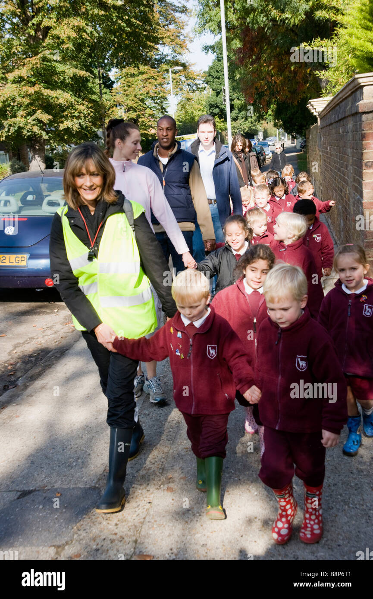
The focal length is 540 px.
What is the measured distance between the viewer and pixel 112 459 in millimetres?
3215

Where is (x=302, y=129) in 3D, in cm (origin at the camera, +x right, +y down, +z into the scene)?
(750, -1097, 3522)

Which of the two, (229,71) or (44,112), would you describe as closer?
(44,112)

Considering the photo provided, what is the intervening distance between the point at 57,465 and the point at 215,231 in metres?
3.80

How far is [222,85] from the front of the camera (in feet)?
199

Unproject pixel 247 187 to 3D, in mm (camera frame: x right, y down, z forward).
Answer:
(883, -1614, 7859)

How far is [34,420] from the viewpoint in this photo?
456 centimetres

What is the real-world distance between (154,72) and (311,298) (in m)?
33.1

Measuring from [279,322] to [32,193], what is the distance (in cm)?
685

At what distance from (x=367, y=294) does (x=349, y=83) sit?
2973mm

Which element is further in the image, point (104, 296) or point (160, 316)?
point (160, 316)

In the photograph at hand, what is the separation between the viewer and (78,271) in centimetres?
314

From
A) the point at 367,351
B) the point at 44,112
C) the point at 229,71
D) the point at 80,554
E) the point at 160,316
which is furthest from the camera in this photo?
the point at 229,71

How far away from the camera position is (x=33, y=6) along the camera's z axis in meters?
23.4

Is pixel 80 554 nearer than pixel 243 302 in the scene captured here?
Yes

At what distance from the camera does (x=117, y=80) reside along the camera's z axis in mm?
36344

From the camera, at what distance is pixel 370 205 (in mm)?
5055

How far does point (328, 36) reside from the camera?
19.4 metres

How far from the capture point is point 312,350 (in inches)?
108

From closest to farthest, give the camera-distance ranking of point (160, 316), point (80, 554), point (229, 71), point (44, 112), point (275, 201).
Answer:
point (80, 554)
point (160, 316)
point (275, 201)
point (44, 112)
point (229, 71)

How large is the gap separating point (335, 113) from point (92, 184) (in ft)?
20.1

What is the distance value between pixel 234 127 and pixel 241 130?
854 millimetres

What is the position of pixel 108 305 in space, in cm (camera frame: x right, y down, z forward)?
(-46, 3, 316)
